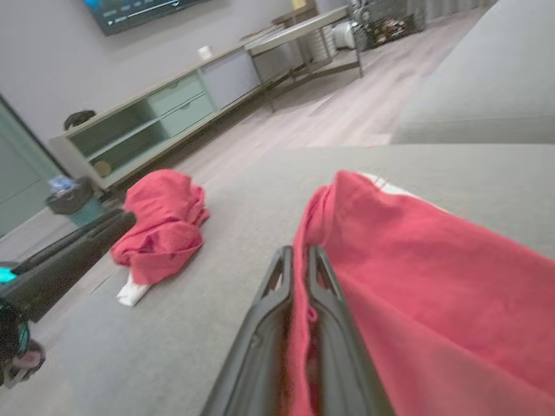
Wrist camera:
**Question:** Is the camera closer to point (352, 60) than to point (179, 377)? Answer yes or no.
**Answer:** No

**Question:** Distance, point (129, 249) to point (554, 123), in cm? Round it. Say it as you would aloud.
**Answer:** Sixty centimetres

**Question:** How much distance lies between point (155, 79) and point (179, 377), point to point, in cm? Round it. Say it as you would aloud.
**Answer:** Two hundred fifty centimetres

**Question:** Say the depth of point (554, 123). In cm, please. Round it. Say it as you would aloud.
**Answer:** Thirty-seven centimetres

**Question:** depth from camera for point (129, 249)
In cm, please. Round it. Say it as you would aloud.
**Answer:** Thirty-seven centimetres

